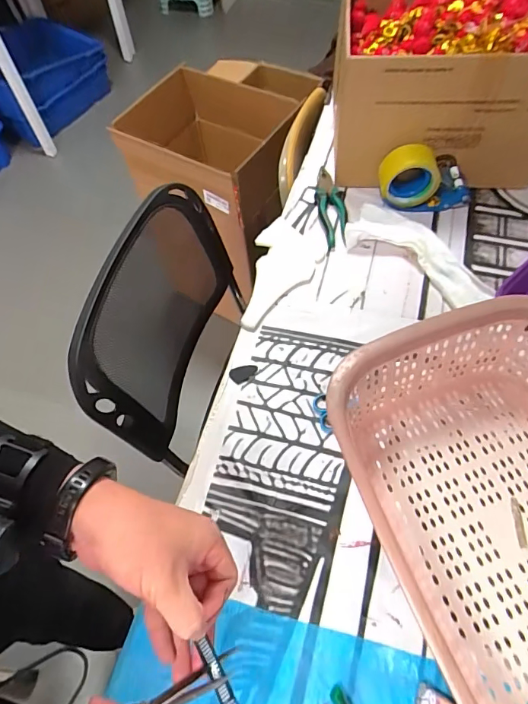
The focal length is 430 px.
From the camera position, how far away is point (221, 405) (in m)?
0.613

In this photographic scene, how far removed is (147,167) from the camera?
127.6 cm

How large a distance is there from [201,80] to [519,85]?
3.432 feet

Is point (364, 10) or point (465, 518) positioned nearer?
point (465, 518)

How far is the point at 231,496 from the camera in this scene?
0.548 metres

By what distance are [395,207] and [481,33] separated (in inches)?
11.54

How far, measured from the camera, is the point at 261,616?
48.3cm

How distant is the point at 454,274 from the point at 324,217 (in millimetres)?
257

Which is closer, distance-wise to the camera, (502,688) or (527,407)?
(502,688)

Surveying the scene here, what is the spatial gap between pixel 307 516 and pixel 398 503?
0.137 metres

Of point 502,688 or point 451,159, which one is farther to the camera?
point 451,159

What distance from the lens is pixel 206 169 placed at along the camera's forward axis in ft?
3.473

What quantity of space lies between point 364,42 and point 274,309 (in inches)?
21.99

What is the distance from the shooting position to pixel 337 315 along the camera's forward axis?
696 mm

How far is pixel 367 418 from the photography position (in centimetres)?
48.1

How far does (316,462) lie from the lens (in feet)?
1.863

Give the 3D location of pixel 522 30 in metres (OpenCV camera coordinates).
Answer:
(0.442, -0.550, 0.742)

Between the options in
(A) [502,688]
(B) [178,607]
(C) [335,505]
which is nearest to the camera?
(B) [178,607]

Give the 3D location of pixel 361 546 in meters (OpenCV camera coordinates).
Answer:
(0.116, 0.231, 0.515)

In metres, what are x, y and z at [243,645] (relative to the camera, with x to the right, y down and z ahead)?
(-0.023, 0.319, 0.470)

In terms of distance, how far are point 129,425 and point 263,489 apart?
24.4 centimetres

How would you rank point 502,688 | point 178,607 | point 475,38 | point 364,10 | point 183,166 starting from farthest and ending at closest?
point 183,166 > point 364,10 > point 475,38 > point 502,688 > point 178,607

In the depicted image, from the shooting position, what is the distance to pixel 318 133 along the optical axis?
3.290 feet
